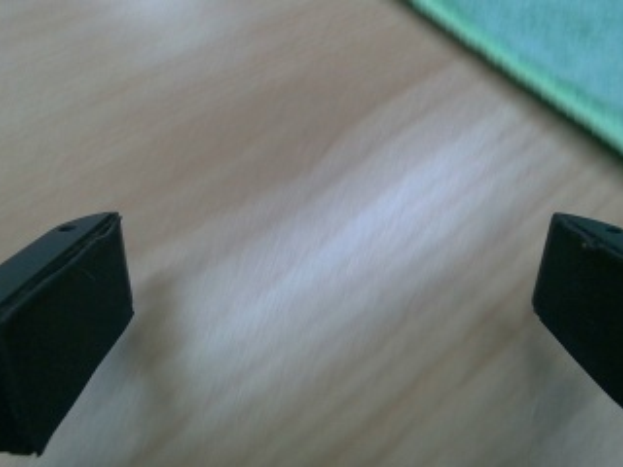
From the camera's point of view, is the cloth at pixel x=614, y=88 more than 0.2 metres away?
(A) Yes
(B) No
(B)
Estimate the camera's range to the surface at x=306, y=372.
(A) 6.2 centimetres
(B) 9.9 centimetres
(B)
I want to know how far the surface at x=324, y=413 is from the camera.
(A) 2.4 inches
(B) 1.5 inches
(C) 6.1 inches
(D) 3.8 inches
(D)
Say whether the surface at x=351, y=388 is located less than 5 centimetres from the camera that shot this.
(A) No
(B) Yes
(A)
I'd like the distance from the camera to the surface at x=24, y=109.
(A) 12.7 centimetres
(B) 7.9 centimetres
(A)
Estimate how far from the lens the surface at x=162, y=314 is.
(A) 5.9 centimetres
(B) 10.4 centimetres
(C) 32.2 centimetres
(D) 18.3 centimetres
(B)
